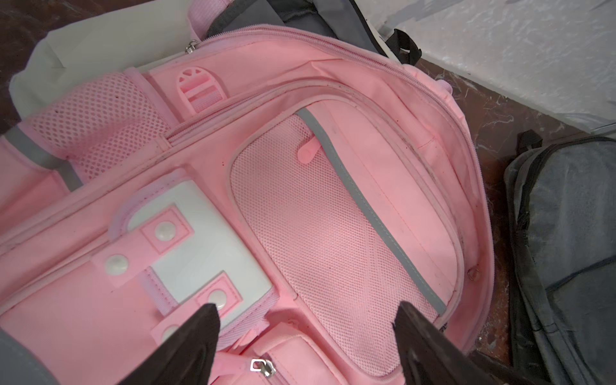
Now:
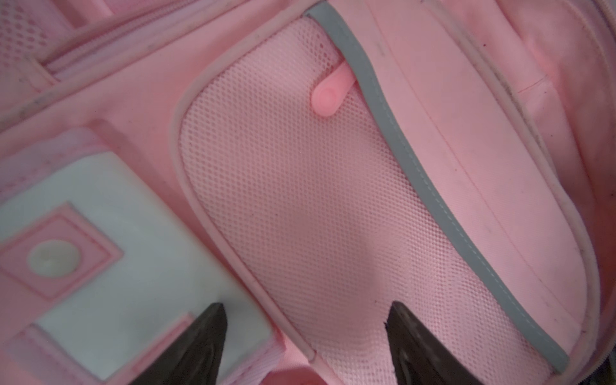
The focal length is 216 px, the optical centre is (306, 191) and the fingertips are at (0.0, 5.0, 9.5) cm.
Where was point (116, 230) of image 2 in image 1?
[192, 216]
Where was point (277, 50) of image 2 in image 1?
[280, 131]
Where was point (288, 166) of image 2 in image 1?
[284, 190]
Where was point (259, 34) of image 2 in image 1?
[271, 123]
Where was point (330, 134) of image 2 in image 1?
[307, 173]
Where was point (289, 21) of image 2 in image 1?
[287, 117]
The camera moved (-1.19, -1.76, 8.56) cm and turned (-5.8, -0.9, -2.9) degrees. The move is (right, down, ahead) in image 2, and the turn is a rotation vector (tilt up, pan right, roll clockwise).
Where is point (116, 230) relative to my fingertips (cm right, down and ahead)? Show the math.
In image 1: (192, 216)
Lens distortion: small
With the camera's turn undone = (192, 216) rotated by (5.8, 0.9, 2.9) degrees = (196, 188)
Shift in x = 196 - 116 = 80 px
Pixels from centre = 196 - 306 = -110 px
Depth = (focal length × move right - pixels from centre × move ahead) / shift = (216 × (-1.19) - (-110) × 8.56) / 80 = (-257.04 - (-941.6)) / 80 = 684.56 / 80 = 8.6 cm
Right of the camera = (x - centre x) × depth / focal length = (116 - 306) × 8.6 / 216 = -7.6 cm
Down from the camera = (y - centre y) × depth / focal length = (230 - 191) × 8.6 / 216 = 1.6 cm
From the fingertips = (right, down, depth) - fingertips = (-7.6, 1.6, 8.6) - (0.0, 5.0, 9.5) = (-7.6, -3.4, -0.9) cm
Would the fingertips close on that exact spot? no
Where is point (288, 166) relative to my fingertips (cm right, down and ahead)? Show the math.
In image 1: (284, 190)
Lens distortion: small
With the camera's turn undone = (284, 190) rotated by (5.8, 0.9, 2.9) degrees = (288, 167)
Shift in y = 167 - 166 = 1 px, too small to triangulate
Depth by eye ≈ 10.4 cm
Right of the camera = (x - centre x) × depth / focal length = (288 - 306) × 10.4 / 216 = -0.9 cm
Down from the camera = (y - centre y) × depth / focal length = (166 - 191) × 10.4 / 216 = -1.2 cm
From the fingertips = (right, down, depth) - fingertips = (-0.9, -1.2, 10.4) - (0.0, 5.0, 9.5) = (-0.9, -6.2, 0.9) cm
Would the fingertips close on that exact spot? no
